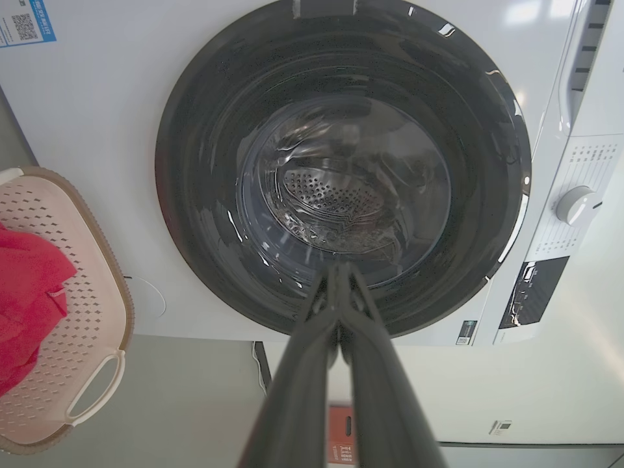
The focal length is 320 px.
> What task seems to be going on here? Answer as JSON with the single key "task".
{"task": "doing laundry with a washing machine"}
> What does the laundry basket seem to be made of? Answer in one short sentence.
The basket seems to be made of plastic.
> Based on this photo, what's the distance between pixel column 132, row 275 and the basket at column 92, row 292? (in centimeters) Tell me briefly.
Roughly 9.2 cm in a straight line.
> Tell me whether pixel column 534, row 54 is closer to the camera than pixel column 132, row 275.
Yes
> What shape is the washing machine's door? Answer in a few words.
Round, like a circle.
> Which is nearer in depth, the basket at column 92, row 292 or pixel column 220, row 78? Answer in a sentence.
It looks like pixel column 220, row 78 is nearer.
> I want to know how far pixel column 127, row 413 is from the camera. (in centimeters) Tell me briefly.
Somewhere near 72.9 cm.
